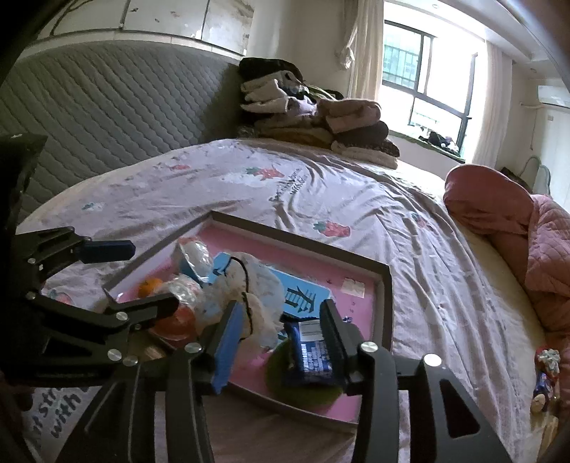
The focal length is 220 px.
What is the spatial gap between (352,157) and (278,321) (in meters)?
1.080

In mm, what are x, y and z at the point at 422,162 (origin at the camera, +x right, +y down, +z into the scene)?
(1760, -1091, 2193)

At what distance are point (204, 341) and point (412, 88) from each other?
3729 millimetres

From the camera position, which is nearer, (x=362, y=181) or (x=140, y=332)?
(x=140, y=332)

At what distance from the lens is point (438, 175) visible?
2165 millimetres

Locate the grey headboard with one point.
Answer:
[107,118]

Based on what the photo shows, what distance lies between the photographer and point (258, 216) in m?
0.416

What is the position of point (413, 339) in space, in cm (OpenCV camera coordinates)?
(16.1, 11.1, 21.9)

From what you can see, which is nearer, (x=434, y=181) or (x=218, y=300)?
(x=218, y=300)

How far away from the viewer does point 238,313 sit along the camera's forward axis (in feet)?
0.368

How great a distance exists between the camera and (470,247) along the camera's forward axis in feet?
1.388

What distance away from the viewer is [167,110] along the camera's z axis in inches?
28.91

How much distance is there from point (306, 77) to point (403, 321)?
114.67 inches

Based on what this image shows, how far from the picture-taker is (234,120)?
117.1cm

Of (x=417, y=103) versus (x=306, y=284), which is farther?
(x=417, y=103)

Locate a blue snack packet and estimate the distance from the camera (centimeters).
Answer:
(310, 353), 15.6 centimeters

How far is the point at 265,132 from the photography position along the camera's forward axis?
3.884ft

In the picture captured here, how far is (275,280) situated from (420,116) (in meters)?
3.614

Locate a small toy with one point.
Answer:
(545, 370)

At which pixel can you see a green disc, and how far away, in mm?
(304, 390), 147 mm

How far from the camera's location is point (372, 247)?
0.377 meters
